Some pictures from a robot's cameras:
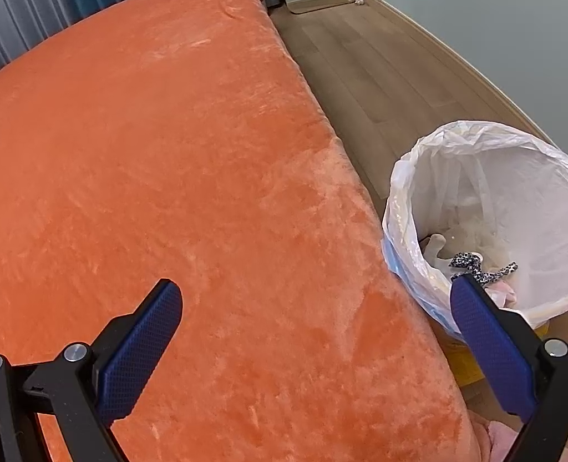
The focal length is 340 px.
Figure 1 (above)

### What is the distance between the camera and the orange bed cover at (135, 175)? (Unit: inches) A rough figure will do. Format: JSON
{"value_in": 19}

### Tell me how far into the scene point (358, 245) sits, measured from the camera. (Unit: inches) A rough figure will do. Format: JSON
{"value_in": 14}

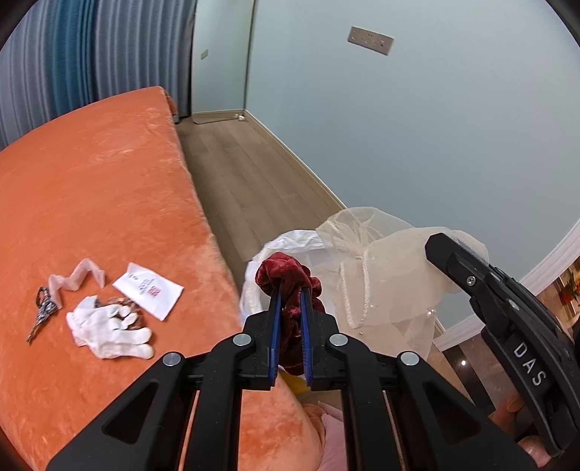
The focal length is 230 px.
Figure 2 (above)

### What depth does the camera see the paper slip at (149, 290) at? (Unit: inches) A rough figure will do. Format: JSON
{"value_in": 12}

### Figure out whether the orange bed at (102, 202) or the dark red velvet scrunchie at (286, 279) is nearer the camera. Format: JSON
{"value": "dark red velvet scrunchie"}

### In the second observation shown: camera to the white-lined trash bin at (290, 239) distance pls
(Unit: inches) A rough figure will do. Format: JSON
{"value_in": 16}

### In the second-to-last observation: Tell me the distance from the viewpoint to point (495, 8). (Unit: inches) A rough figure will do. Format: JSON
{"value_in": 32}

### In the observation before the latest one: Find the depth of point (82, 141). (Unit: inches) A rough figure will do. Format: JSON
{"value_in": 22}

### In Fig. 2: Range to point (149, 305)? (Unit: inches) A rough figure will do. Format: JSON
{"value_in": 12}

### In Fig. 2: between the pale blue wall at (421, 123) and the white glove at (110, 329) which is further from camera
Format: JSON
{"value": "pale blue wall"}

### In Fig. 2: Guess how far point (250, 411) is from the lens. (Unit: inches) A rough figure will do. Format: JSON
{"value_in": 10}

